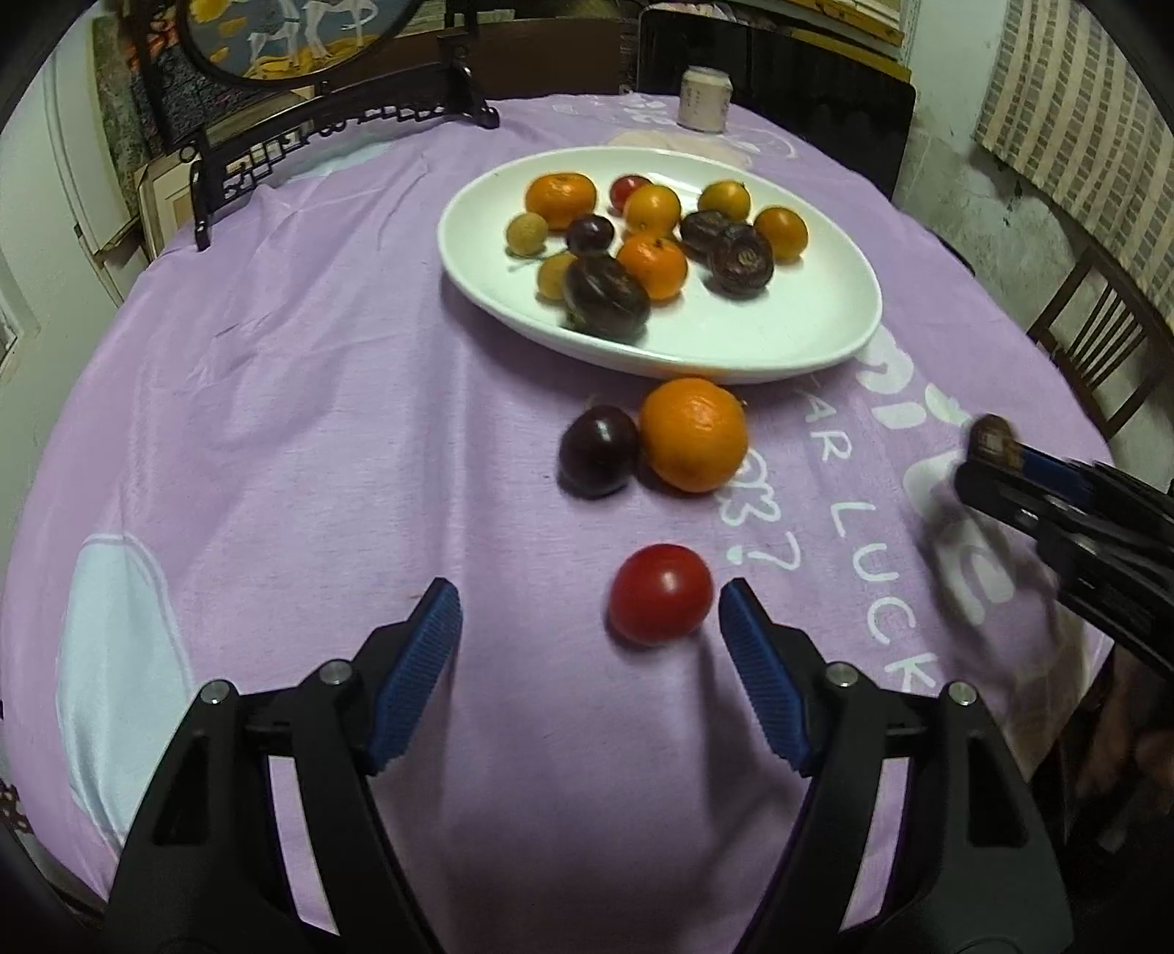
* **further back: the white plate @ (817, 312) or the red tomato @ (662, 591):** white plate
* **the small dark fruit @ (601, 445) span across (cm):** 3
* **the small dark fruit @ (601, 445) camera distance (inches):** 6
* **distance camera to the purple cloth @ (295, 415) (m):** 0.18
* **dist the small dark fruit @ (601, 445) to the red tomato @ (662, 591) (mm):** 53
